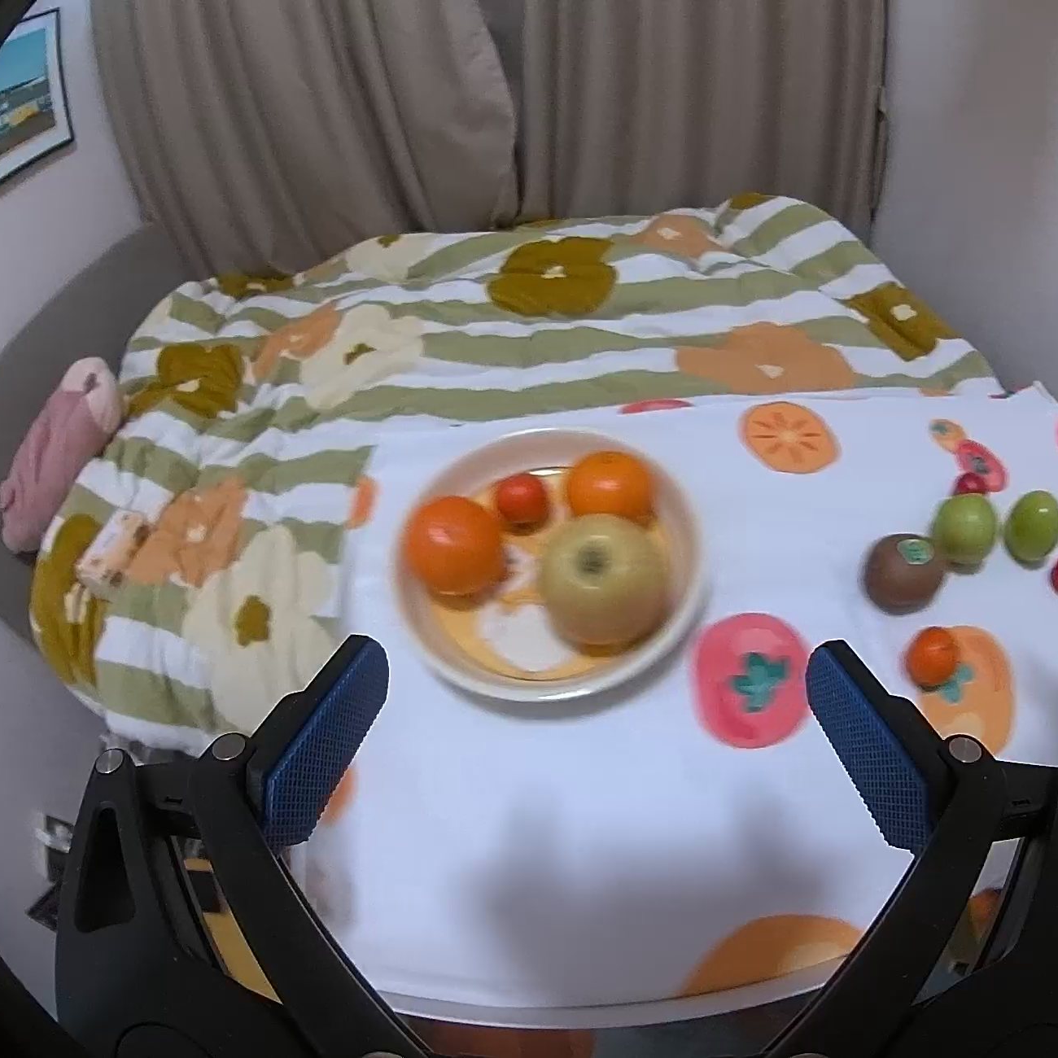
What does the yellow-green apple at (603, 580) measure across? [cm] about 7.1 cm
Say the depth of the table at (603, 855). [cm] about 20.8 cm
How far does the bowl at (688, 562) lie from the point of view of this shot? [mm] about 291 mm
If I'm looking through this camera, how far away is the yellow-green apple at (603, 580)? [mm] about 245 mm
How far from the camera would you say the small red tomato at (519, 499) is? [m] about 0.317 m
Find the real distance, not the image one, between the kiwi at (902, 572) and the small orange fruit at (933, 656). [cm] about 5.6 cm
